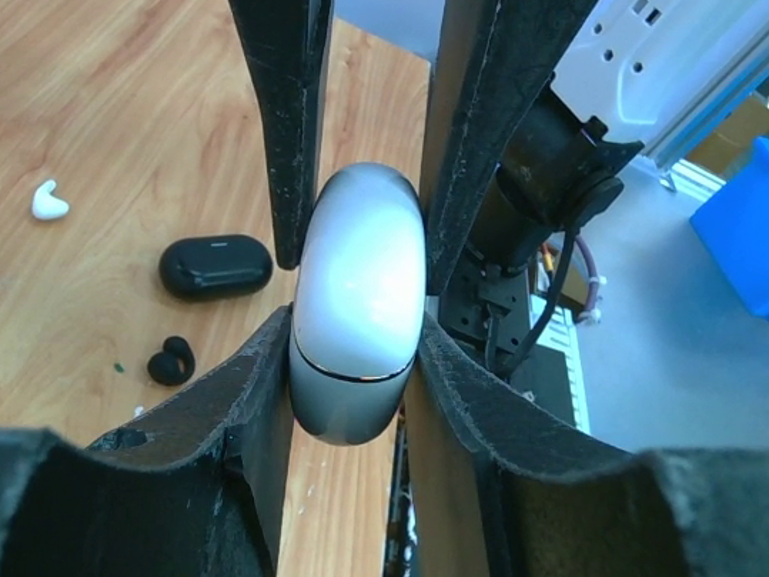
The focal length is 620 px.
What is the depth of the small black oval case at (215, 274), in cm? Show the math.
True span ≈ 3.5 cm
Edge pixels: (213, 237), (217, 297)
Apparent span = √((217 − 213)² + (297 − 237)²) = 60 px
Distance from the camera = focal length × true span ÷ apparent span = 620 × 3.5 ÷ 60 = 36.2 cm
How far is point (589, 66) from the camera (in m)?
0.357
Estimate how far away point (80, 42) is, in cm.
45.2
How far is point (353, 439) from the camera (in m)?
0.111
